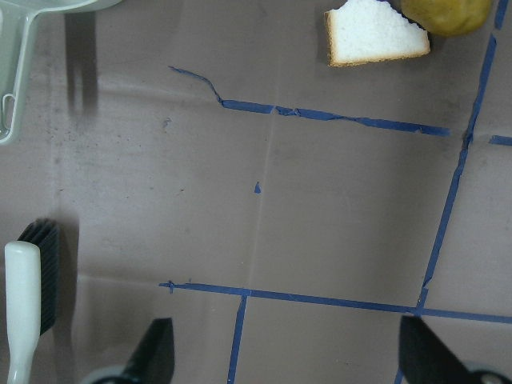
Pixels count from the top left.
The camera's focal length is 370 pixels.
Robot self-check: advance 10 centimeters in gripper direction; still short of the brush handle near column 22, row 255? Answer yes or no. yes
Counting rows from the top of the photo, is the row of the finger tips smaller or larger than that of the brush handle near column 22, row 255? larger
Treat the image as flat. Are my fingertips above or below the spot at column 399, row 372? above
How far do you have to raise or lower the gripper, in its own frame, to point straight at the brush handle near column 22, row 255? 4.1 centimeters down
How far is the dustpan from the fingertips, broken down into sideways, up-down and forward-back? 23.9 centimeters to the left, then 20.5 centimeters up, then 21.3 centimeters forward
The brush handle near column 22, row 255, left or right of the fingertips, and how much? 27.4 centimeters to the left
